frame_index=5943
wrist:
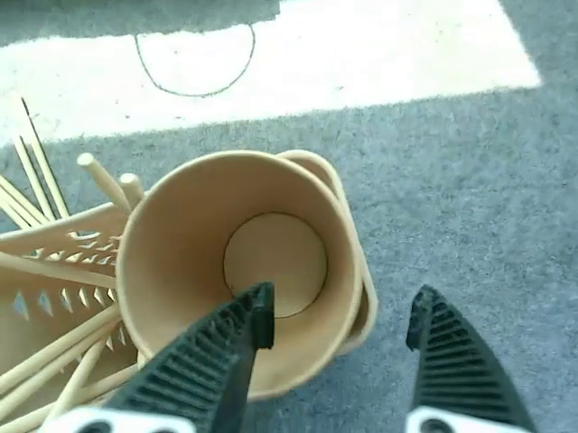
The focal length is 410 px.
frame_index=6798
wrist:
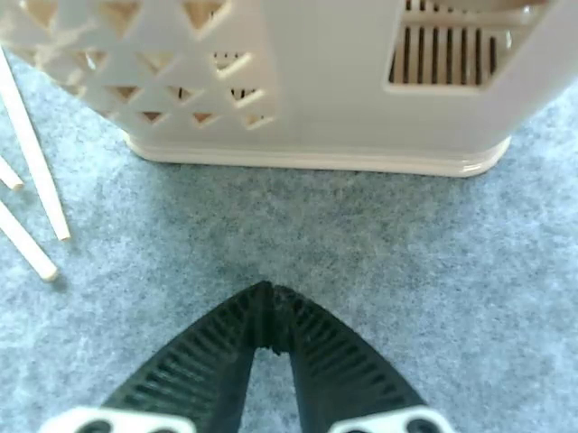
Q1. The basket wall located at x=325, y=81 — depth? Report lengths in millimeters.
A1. around 93 mm

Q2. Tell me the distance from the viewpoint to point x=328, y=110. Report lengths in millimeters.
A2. around 107 mm

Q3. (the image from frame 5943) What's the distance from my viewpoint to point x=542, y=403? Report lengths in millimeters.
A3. around 285 mm

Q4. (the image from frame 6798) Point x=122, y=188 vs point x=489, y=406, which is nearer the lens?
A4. point x=489, y=406

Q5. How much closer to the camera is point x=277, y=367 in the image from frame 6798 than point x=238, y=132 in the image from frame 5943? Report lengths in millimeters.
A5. 188 mm

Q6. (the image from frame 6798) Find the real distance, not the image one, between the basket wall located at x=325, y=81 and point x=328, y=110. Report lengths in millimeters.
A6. around 15 mm

